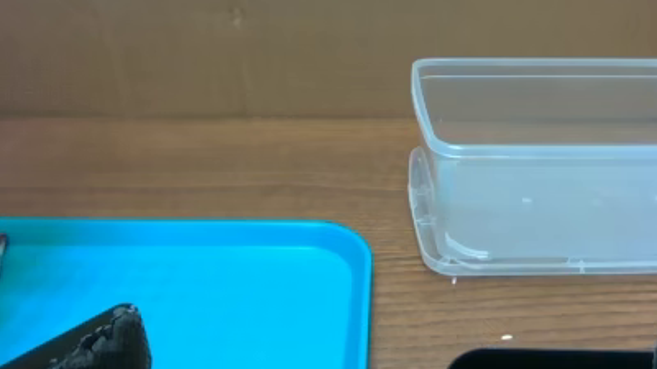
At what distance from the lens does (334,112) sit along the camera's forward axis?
25.04 inches

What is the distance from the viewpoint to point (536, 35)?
0.558 m

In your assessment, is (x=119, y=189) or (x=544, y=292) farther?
(x=119, y=189)

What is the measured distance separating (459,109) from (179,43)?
1.054 ft

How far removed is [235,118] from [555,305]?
428mm

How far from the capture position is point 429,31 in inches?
22.40

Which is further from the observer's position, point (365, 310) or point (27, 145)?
point (27, 145)

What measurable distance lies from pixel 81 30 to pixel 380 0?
33.0 cm

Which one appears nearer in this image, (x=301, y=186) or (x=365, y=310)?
(x=365, y=310)

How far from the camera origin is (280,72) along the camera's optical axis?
0.615 meters

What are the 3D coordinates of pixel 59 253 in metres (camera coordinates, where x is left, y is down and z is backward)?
(0.199, 0.050, -0.435)

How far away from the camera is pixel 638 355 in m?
0.250

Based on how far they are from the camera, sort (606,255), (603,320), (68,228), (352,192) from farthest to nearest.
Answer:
(352,192)
(68,228)
(606,255)
(603,320)

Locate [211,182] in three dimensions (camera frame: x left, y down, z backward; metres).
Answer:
(0.108, -0.003, -0.520)

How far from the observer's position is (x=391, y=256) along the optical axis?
1.344 feet

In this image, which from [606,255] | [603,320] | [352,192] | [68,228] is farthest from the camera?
[352,192]

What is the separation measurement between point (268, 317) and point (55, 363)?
0.953ft

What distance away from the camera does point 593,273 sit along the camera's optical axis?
14.68 inches

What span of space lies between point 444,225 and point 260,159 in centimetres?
23.9

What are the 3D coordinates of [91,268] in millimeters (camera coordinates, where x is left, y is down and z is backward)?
(170, 59, -417)

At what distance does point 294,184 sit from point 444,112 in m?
0.157

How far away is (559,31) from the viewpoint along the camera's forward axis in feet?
1.814

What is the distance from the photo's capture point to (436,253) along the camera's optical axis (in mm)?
397
